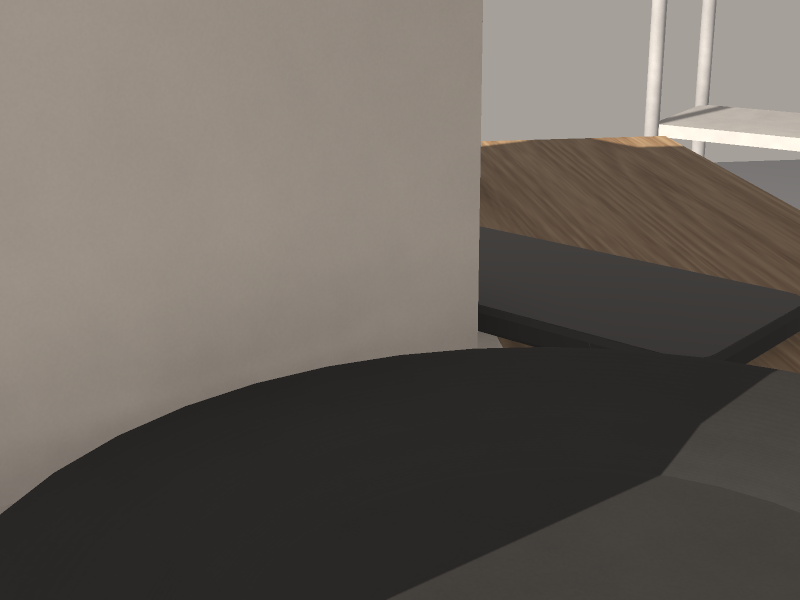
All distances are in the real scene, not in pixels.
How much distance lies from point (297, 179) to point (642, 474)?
0.340 ft

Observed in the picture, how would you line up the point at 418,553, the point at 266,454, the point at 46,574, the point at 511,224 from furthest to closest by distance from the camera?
the point at 511,224 → the point at 266,454 → the point at 418,553 → the point at 46,574

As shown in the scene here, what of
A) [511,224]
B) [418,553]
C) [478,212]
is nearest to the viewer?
[418,553]

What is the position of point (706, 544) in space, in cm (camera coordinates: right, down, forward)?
(5.9, 4.7, 22.6)

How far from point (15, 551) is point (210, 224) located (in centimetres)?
8.8

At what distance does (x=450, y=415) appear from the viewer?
268mm

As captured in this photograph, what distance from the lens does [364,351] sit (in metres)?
0.304

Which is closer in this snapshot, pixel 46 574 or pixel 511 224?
pixel 46 574

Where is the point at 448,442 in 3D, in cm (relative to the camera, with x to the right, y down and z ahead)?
(1.1, 3.2, 26.1)

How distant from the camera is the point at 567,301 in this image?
1.151ft

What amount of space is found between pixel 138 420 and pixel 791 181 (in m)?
4.635

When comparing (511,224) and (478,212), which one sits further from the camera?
(511,224)

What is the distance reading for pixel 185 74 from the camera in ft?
0.827

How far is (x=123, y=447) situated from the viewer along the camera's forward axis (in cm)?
24.5

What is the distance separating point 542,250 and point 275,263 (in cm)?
14.6

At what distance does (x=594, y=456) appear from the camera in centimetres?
25.9

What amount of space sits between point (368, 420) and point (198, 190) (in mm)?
64

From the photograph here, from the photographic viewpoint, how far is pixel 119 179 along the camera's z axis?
0.248 metres

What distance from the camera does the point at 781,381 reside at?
0.910 ft

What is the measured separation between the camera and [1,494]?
0.249m

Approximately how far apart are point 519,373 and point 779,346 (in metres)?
0.098

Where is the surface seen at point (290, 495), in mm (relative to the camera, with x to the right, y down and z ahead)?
(-22, 40, 239)
